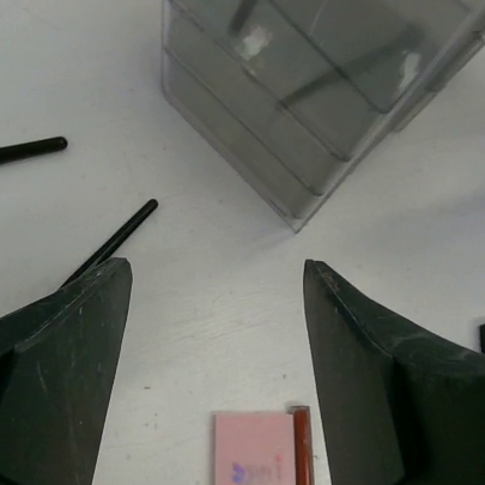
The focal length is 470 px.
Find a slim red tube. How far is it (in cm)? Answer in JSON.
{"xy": [302, 453], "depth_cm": 30.7}
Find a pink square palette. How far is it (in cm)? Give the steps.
Location: (250, 465)
Opposite edges: (213, 455), (295, 455)
Size in the image = 295 - 213 = 82 px
True size ≈ 5.4 cm
Depth = focal length × true size / size in the image = 470 × 5.4 / 82 = 31.0 cm
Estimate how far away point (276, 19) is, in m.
0.23
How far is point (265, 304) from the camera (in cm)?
34.7
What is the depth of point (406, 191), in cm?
39.8
